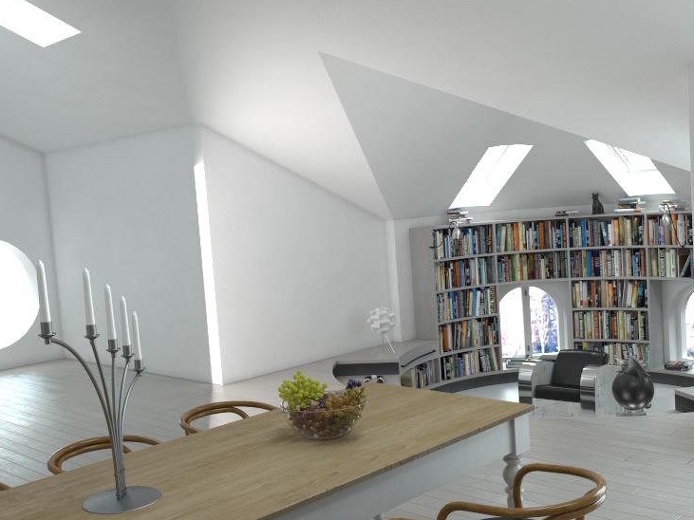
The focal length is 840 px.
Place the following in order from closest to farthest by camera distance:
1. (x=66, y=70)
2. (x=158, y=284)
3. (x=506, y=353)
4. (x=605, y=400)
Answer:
(x=66, y=70) < (x=605, y=400) < (x=158, y=284) < (x=506, y=353)

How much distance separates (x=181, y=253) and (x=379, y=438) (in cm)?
565

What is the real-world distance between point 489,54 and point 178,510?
3.99 metres

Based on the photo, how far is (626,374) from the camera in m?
6.72

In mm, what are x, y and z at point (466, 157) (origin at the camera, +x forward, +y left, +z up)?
(9425, -1332, 1136)

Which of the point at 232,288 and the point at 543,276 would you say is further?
the point at 543,276

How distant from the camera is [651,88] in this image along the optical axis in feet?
18.6

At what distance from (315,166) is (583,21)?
161 inches

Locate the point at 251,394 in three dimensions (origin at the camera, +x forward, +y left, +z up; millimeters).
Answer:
(7926, 908, -1271)

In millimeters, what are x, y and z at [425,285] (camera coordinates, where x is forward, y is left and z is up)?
(10185, -951, -305)

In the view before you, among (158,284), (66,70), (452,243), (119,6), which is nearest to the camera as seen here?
(119,6)

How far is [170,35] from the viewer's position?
21.2ft

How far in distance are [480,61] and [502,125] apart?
3.36m

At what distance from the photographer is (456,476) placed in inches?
135

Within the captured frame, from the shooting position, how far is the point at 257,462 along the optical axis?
10.5ft

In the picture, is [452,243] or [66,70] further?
[452,243]

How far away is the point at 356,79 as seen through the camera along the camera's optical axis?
268 inches

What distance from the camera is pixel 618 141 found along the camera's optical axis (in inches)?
260

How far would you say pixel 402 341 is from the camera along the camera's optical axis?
1020 centimetres

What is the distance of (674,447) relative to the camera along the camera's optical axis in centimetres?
553

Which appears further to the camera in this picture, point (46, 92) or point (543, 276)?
point (543, 276)

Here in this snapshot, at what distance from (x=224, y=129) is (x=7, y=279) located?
1078 centimetres

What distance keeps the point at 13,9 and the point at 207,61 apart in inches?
69.3
